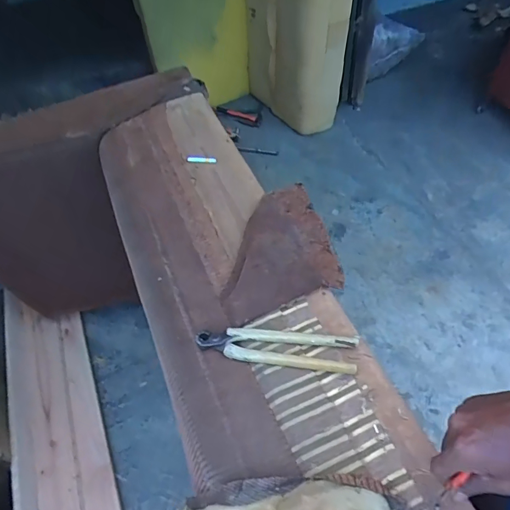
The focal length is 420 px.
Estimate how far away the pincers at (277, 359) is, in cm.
58.4
